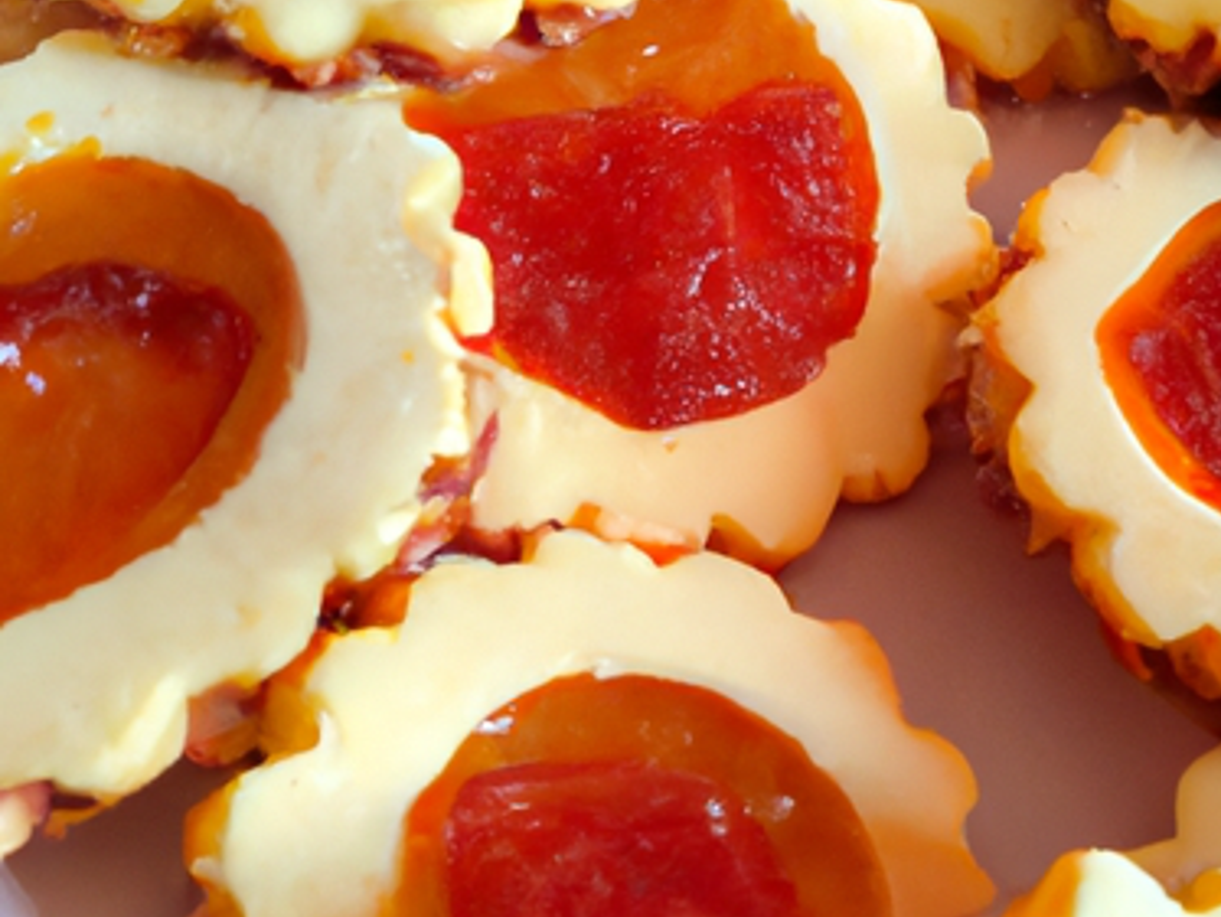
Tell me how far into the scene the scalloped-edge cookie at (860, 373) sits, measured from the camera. 199 mm
